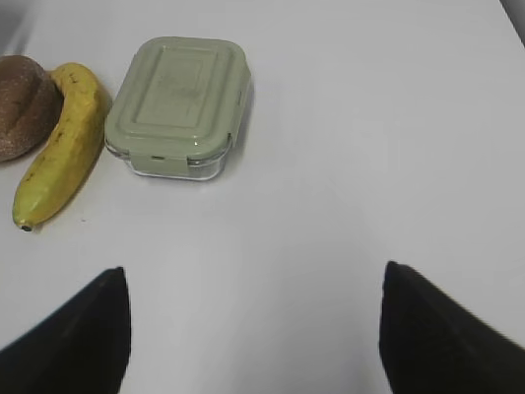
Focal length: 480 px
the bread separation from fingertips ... 15 inches.
